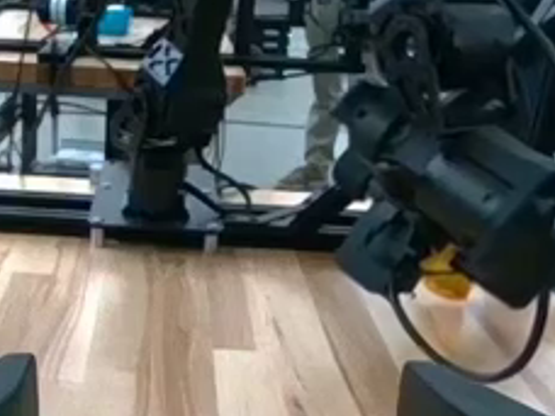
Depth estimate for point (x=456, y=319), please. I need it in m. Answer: 0.65 m or so.
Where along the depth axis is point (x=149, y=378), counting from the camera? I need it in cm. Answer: Estimated at 51 cm.
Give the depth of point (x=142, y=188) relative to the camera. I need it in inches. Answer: Its depth is about 29 in.
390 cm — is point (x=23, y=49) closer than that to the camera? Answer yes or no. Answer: yes
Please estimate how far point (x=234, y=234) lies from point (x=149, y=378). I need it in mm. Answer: That's roughly 258 mm.
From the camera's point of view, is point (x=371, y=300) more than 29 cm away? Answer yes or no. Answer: yes
